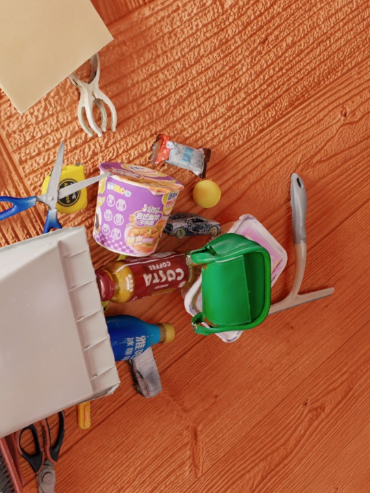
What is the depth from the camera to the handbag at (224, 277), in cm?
88.3
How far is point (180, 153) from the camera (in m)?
0.864
